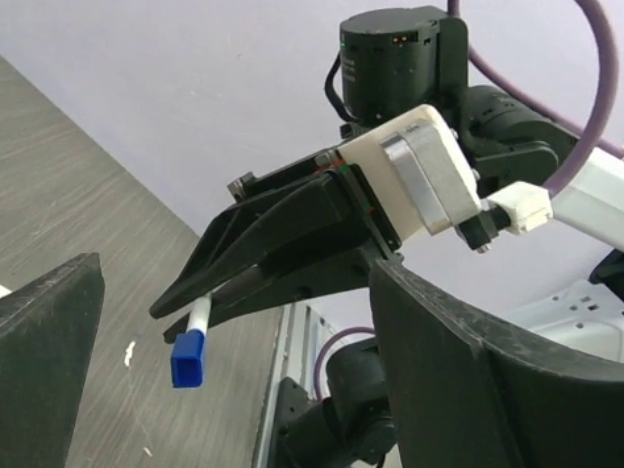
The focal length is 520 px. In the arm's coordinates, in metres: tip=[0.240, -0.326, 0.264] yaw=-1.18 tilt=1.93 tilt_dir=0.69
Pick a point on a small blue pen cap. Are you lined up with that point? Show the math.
Small blue pen cap: at (187, 351)
Going straight down, the gripper lands: below the picture
Gap right in the picture ≈ 0.021 m
Gap up in the picture ≈ 0.031 m
Picture right, in the arm's axes = (cos(yaw), sin(yaw)) = (cos(-1.18), sin(-1.18)) = (0.381, -0.925)
Picture up, in the arm's axes = (-sin(yaw), cos(yaw)) = (0.925, 0.381)
Move = gap right × picture right + gap up × picture up = 0.021 × (0.381, -0.925) + 0.031 × (0.925, 0.381) = (0.037, -0.008) m
Target = tip + move = (0.240, -0.326) + (0.037, -0.008) = (0.277, -0.334) m
Distance to move = √(0.037² + (-0.008)²) = 0.038 m
Lined up (within 0.02 m)? 0.038 ≥ 0.02, so no
